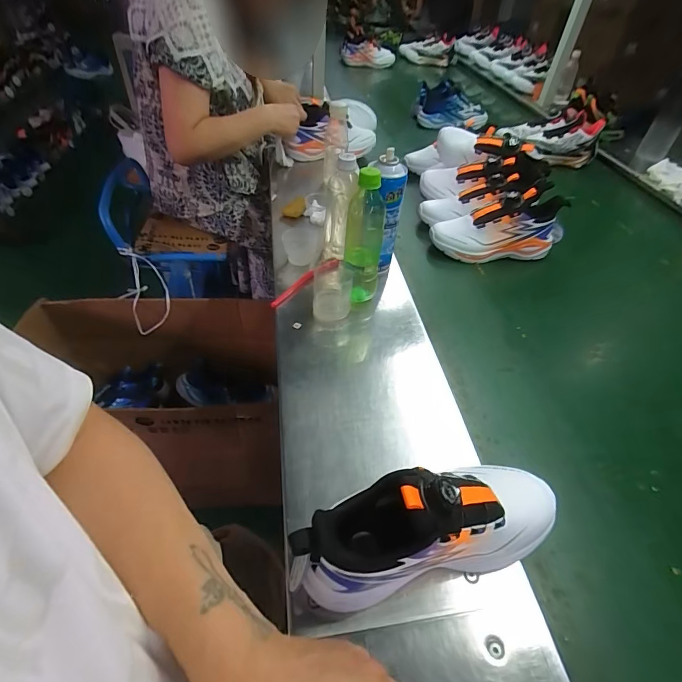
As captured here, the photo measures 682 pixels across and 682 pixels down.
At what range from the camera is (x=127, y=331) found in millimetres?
1084

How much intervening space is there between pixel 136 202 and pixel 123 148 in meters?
0.188

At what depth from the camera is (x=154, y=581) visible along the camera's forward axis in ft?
0.892

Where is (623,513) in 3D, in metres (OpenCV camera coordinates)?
(0.337, 0.206, 0.473)

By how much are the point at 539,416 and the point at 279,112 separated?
0.863 meters

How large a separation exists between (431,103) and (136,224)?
115.0cm

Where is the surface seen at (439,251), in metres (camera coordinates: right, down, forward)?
(0.205, -0.186, 0.823)

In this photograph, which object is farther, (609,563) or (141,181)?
(141,181)

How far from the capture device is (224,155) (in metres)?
0.909

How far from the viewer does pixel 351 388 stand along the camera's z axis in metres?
0.549

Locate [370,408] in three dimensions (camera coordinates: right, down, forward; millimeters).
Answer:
(39, 89, 522)

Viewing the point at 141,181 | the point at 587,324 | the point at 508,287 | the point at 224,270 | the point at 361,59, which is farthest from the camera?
the point at 361,59

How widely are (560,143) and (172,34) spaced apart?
1.037 m

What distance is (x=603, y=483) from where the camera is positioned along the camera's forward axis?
1.629ft

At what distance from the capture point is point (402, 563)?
314 mm

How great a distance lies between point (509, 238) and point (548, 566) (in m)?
0.592

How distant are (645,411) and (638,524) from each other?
177mm

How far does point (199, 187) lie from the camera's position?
1.000 meters

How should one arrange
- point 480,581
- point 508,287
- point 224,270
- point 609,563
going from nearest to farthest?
point 480,581 → point 609,563 → point 508,287 → point 224,270

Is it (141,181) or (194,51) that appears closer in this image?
(194,51)

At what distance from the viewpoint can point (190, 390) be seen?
3.874 feet

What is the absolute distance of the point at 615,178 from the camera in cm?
119.0

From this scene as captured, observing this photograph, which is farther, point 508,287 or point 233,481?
point 233,481
